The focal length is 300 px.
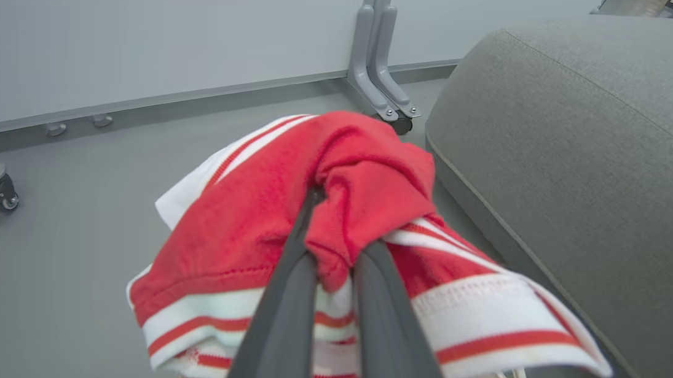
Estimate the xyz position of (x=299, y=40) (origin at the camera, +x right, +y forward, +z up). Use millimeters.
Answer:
(-82, 651, 330)

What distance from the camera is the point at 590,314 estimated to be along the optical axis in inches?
15.06

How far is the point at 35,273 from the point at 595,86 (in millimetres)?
795

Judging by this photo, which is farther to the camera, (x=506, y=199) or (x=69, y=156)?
(x=69, y=156)

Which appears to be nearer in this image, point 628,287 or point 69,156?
point 628,287

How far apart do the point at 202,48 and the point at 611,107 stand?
64.2cm

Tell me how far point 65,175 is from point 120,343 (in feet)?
1.142

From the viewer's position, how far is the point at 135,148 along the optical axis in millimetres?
596

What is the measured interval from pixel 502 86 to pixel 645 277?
0.279 metres

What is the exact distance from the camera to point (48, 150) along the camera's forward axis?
1.823 feet

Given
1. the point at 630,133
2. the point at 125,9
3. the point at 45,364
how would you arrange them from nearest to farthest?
the point at 630,133
the point at 45,364
the point at 125,9

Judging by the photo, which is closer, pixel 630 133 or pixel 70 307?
pixel 630 133

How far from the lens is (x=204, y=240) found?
0.099 m

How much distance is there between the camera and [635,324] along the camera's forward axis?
0.338m

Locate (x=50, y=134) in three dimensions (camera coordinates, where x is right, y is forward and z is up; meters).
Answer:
(-0.587, 0.574, 0.112)

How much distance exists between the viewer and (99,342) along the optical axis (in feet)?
1.262

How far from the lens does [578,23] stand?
417mm

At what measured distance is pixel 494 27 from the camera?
903mm

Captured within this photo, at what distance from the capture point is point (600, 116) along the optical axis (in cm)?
33.9

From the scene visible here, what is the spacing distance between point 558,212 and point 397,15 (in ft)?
1.897

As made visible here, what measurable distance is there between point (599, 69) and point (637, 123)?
0.273 ft

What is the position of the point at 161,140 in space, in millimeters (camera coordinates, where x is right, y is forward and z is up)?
(-371, 621, 104)

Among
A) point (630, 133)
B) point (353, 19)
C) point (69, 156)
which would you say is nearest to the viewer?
point (630, 133)
